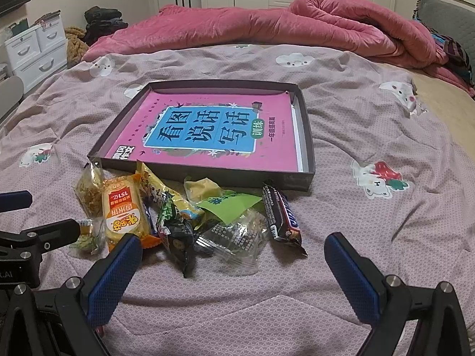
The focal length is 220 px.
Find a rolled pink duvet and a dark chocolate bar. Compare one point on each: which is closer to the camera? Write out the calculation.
Rolled pink duvet: at (309, 24), depth: about 64.4 cm
Dark chocolate bar: at (282, 214), depth: about 20.3 cm
Compare the depths: 20.3 < 64.4
Answer: dark chocolate bar
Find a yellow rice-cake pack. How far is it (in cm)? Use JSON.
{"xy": [122, 214], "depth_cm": 18.7}
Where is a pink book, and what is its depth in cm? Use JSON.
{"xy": [216, 132], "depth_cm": 32.7}
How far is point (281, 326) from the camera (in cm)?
14.8
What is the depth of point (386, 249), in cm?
17.9
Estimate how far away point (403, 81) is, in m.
0.41
